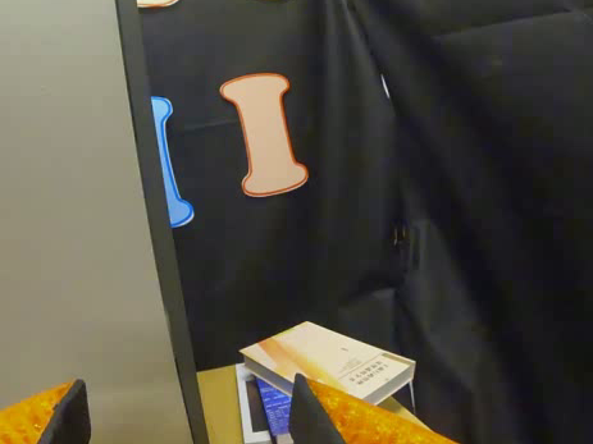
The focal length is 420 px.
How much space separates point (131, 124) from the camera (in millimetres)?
257

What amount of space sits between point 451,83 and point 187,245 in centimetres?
64.0

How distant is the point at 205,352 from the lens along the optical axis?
0.817 meters

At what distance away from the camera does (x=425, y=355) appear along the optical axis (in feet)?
2.920

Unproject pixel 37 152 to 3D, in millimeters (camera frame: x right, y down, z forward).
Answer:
(-160, -51, 214)

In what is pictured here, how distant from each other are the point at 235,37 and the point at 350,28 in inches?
11.71

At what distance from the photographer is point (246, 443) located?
54.4cm

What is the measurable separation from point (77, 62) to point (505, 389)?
0.971m

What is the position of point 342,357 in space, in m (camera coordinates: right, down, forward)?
(0.087, 0.254, 0.647)

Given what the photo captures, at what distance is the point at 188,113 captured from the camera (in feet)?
2.437

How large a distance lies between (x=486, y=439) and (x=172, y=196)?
0.951 metres

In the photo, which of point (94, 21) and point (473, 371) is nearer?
point (94, 21)

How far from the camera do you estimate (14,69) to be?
194 millimetres

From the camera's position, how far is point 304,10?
34.19 inches

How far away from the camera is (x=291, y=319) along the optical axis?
92.3cm

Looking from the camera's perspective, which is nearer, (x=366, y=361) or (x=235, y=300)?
(x=366, y=361)

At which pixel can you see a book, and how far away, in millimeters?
(328, 360), 644 millimeters

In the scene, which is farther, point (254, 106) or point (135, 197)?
point (254, 106)
